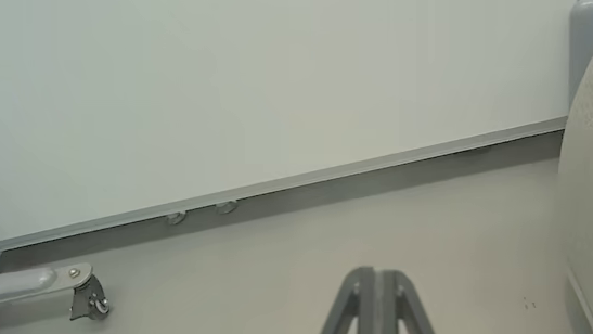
Which is the more distant of point 571,42 and point 28,213?
point 28,213
From this vantage point, how far off is point 116,256? In cm, please. Just the number.
90.0
Please estimate how far point 571,42 lies from point 28,213. In cm, please. Just the number.
81.0
Estimate the distance between the camera and point 288,141. In cm, please. Just the number.
75.4
distance from camera to point 544,27? In cm, please. Just the number.
63.4
From this vantage point, how far off is point 434,149? In cm, please. Just the number.
74.0
What's the camera's distance to point 196,0? In cm, please. Just the number.
65.6
